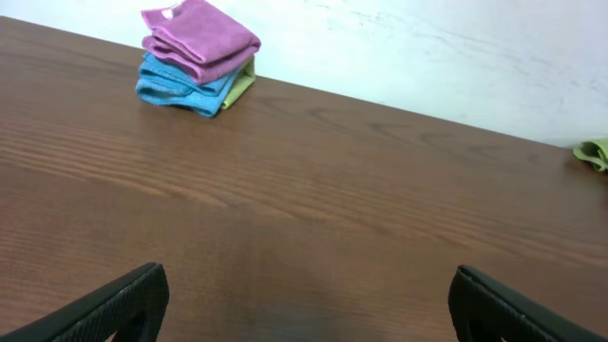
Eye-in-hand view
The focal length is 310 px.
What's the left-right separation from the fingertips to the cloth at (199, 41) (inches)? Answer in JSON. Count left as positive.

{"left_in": 5.7}

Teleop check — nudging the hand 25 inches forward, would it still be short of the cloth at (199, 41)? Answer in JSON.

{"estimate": false}

